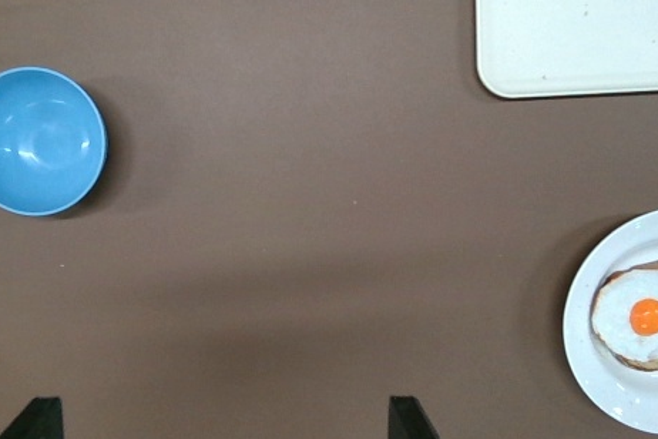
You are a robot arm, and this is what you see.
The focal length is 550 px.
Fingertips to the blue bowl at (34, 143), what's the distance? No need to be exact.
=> 0.45 metres
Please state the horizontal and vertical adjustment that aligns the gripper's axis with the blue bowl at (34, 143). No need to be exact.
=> 0.21 metres to the left, then 0.08 metres up
